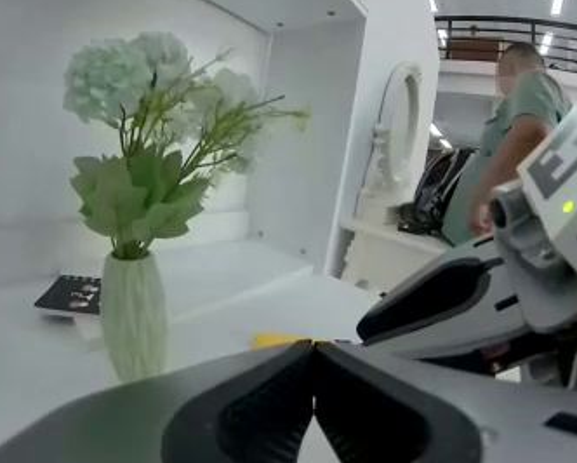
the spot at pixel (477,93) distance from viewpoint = 2980 mm
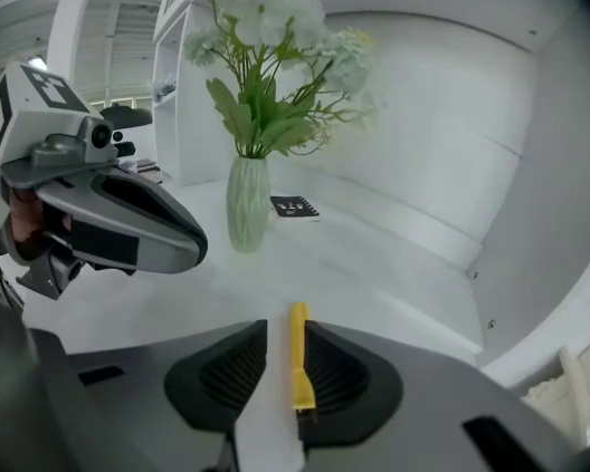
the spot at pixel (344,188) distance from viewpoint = 381 mm
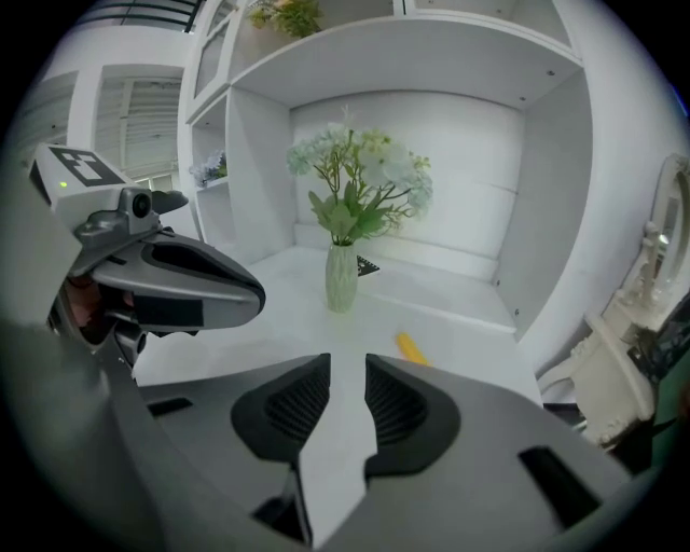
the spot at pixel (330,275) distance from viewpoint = 253 mm
